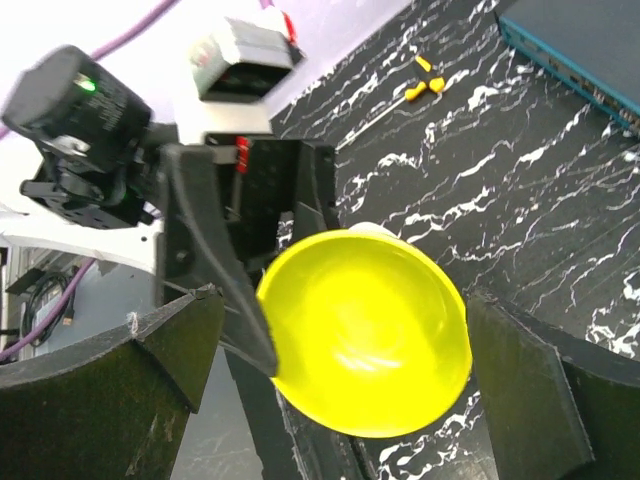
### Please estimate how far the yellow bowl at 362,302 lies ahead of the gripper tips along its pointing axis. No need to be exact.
About 5 centimetres along the axis.

